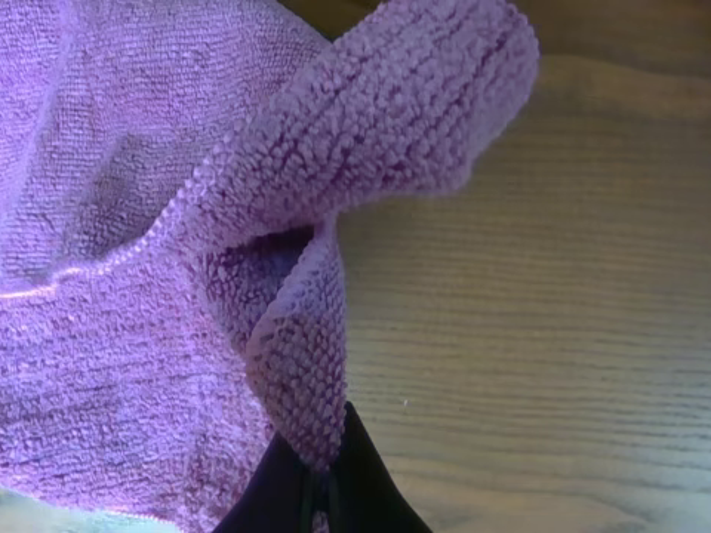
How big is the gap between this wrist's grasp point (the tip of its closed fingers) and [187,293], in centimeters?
10.0

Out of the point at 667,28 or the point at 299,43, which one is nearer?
the point at 299,43

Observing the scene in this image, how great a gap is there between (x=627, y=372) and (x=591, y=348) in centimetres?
2.1

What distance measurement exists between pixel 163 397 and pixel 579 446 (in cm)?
18.2

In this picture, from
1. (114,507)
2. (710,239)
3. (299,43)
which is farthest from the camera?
(710,239)

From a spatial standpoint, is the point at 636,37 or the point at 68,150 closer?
the point at 68,150

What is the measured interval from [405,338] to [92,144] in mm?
142

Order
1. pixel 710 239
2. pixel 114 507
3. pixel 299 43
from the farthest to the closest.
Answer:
pixel 710 239
pixel 114 507
pixel 299 43

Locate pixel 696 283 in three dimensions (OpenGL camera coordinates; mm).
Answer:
(142, -7, -212)

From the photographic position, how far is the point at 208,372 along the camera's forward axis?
0.181m

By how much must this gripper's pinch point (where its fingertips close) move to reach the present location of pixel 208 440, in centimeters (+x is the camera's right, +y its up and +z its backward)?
(-4.9, -3.3, -8.8)

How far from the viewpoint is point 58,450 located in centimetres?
17.6

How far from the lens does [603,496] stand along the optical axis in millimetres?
232

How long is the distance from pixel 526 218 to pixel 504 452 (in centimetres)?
10.5

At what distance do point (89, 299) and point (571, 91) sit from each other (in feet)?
0.652

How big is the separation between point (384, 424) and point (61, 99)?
180 millimetres

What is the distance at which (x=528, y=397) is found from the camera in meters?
0.215

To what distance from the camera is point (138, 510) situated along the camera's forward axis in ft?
0.589

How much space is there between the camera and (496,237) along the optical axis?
0.197 m

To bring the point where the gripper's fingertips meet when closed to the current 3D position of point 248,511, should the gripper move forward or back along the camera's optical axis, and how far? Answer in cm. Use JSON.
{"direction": "back", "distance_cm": 3.5}

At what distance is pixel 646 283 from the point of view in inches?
8.25

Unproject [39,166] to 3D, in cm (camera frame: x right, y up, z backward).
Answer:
(-11.5, 3.6, -16.4)

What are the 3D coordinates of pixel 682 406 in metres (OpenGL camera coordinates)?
(0.144, -0.062, -0.225)

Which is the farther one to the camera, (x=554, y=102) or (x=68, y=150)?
(x=554, y=102)

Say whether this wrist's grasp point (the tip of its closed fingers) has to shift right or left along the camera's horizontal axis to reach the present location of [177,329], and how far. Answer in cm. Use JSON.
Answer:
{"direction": "left", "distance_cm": 6.0}

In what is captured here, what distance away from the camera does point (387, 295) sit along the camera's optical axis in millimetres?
197

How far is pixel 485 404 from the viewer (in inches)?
8.42
